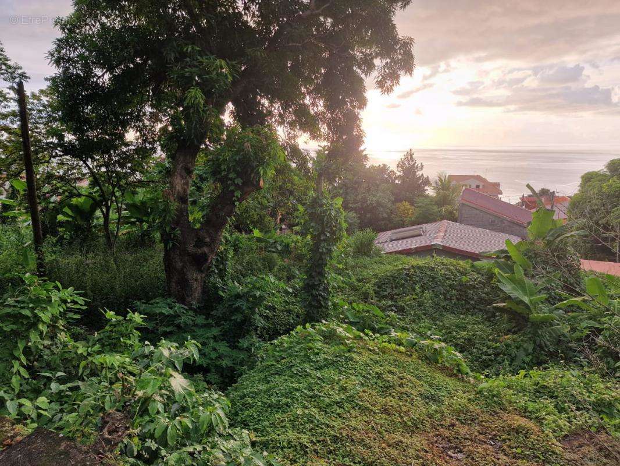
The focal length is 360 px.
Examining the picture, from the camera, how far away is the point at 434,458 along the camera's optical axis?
2977 millimetres

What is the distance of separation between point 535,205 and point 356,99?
38673 mm

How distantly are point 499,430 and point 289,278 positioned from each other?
6769 mm

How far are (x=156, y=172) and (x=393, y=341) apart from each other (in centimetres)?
855

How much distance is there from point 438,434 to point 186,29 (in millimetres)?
7442

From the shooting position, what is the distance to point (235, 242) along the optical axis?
9047mm

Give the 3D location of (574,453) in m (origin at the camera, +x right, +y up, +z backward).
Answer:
(2.26, -1.88, -3.05)

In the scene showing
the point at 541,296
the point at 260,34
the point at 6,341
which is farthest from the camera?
the point at 260,34

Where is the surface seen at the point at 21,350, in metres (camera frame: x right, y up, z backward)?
(-2.07, -0.84, -2.56)

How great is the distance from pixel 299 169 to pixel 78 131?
4.93 metres

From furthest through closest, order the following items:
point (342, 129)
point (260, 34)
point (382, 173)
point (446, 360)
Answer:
point (382, 173) → point (342, 129) → point (260, 34) → point (446, 360)

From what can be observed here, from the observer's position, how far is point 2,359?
2.57 meters

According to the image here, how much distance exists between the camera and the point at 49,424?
219 cm

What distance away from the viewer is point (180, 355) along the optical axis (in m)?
2.65

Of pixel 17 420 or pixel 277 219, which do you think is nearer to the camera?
pixel 17 420

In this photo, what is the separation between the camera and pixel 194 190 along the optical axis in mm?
10227

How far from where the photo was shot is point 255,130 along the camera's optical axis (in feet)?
23.2

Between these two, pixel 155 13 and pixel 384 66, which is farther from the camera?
pixel 384 66

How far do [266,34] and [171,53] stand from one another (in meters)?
2.57

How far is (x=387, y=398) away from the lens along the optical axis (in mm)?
3758

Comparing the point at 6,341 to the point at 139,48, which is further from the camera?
the point at 139,48

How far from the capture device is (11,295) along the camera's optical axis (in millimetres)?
3100

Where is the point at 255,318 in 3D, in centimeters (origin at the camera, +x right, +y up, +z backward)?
(-95, -149, -622)
